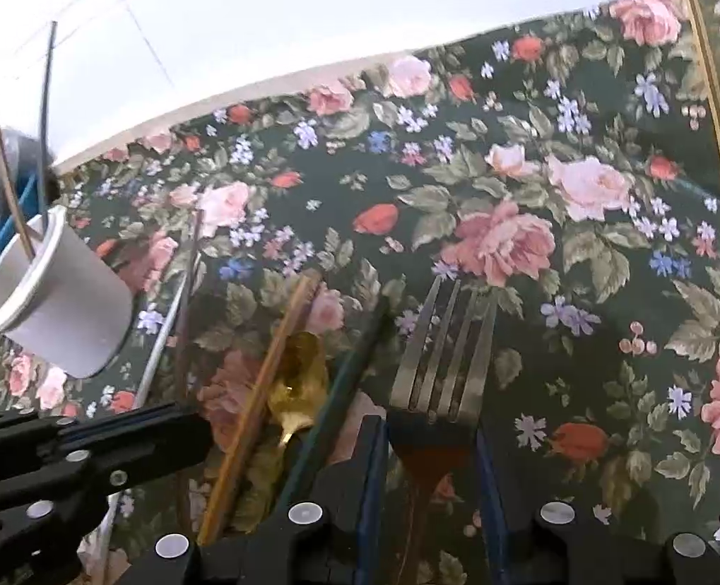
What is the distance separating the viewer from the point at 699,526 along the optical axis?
0.123 meters

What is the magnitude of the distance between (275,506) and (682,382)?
0.668ft

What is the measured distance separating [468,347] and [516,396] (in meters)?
0.071

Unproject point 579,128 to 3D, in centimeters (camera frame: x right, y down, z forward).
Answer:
(14.6, -11.6, 25.7)

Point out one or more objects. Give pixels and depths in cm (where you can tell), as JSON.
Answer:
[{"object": "fork", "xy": [437, 342], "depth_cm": 12.4}, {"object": "blue bowl", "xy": [1, 242]}]

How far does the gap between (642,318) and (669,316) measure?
0.052 ft

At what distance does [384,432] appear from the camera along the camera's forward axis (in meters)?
0.108

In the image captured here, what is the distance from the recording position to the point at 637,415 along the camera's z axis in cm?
15.8

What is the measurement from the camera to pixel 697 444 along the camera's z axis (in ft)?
0.466

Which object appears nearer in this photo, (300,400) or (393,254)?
(300,400)

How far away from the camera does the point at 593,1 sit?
25.0 centimetres

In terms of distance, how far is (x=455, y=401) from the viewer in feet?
0.363

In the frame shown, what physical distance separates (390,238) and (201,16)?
0.274 meters

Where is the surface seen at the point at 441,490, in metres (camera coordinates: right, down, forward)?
(0.032, 0.081, 0.164)

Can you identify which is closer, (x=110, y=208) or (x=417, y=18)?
(x=417, y=18)

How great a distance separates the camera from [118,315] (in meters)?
0.278

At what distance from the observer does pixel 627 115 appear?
0.744 feet

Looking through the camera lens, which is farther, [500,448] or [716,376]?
[716,376]
